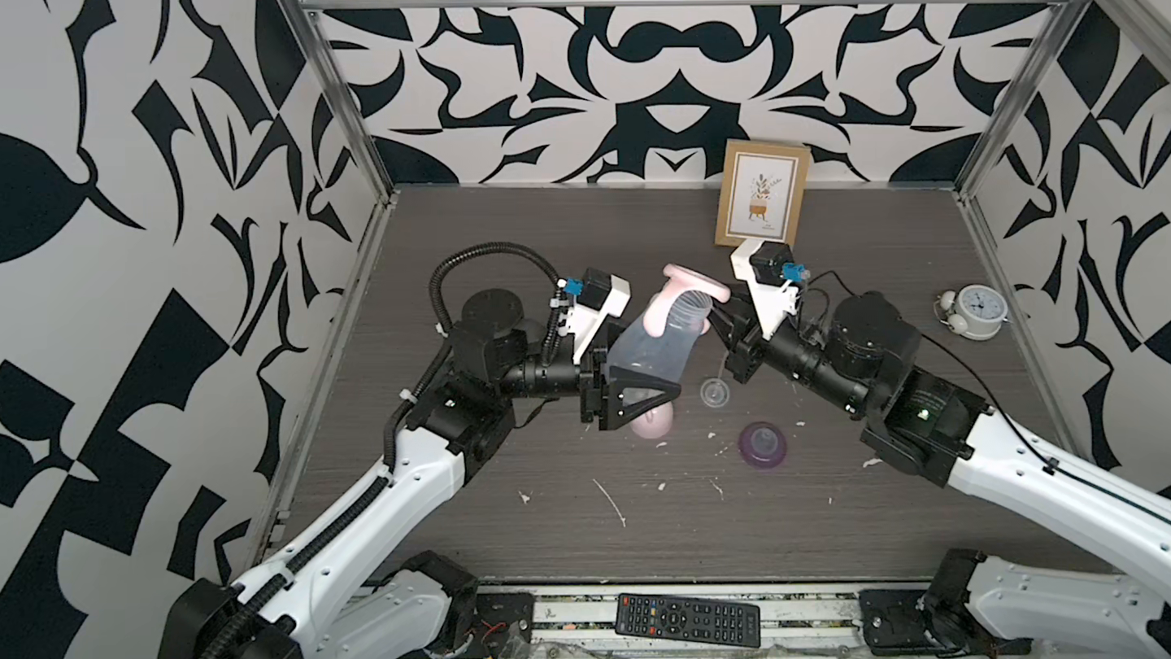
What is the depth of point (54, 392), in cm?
57.8
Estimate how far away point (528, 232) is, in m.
1.194
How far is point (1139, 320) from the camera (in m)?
0.847
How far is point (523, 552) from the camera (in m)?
0.818
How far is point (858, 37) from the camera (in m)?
1.014
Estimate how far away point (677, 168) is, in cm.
124.6
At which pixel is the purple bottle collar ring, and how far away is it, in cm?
(761, 442), 87.6 cm
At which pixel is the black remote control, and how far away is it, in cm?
(708, 621), 74.5 cm
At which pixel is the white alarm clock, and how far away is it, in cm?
(977, 311), 100.1 cm
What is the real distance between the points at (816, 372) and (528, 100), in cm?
77.1
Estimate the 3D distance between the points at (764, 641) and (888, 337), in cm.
47.4
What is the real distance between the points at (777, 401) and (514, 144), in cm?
68.0
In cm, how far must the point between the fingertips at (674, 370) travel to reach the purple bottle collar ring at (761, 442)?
29.3
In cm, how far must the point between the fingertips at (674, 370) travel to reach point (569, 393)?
11.4
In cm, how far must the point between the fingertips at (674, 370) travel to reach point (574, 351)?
11.4
